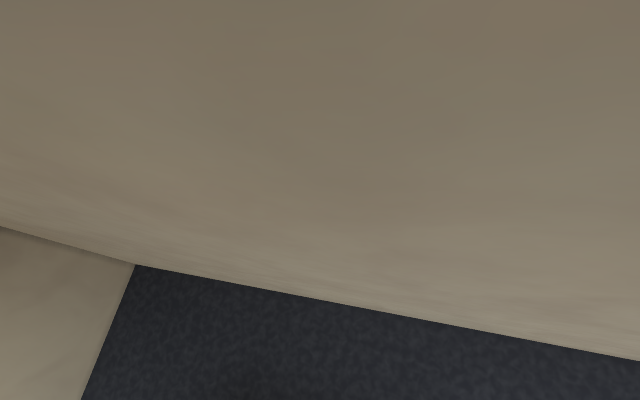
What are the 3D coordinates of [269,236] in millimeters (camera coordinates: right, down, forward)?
(-99, 72, 621)

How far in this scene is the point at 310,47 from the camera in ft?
0.56

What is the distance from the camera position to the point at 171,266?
197.3 cm

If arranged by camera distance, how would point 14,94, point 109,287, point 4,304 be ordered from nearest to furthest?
point 14,94, point 4,304, point 109,287

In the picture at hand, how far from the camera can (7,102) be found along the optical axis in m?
0.30

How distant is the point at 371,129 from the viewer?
0.23 metres

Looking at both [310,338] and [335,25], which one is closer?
[335,25]

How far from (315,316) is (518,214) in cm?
191.3

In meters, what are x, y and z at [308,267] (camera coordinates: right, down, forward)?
(-0.032, 0.191, 0.892)

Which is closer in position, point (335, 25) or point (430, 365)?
point (335, 25)

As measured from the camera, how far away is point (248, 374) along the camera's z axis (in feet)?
6.61

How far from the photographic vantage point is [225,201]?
46.2cm

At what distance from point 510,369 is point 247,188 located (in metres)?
1.96

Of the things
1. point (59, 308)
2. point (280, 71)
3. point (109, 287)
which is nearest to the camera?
point (280, 71)

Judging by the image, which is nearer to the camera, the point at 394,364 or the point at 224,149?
the point at 224,149

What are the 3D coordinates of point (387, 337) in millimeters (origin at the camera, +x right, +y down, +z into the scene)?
(408, 831, 1908)

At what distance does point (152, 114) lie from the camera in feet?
0.88

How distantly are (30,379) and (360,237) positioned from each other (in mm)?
2508

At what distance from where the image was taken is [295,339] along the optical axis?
6.659 ft

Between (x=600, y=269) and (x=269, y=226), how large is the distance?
47.5 cm

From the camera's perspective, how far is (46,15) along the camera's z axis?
0.612 feet

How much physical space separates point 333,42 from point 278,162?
0.16 meters

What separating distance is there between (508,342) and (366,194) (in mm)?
1908
